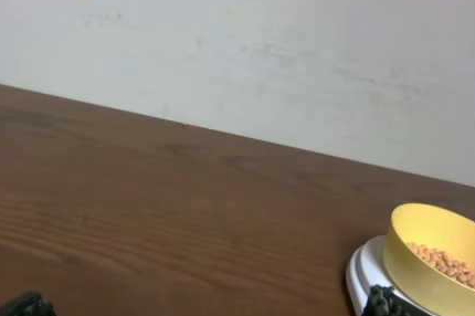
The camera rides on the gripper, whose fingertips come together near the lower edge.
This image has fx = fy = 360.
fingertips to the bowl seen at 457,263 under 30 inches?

Yes.

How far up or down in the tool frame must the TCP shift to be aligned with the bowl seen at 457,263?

Down by 5.7 inches.

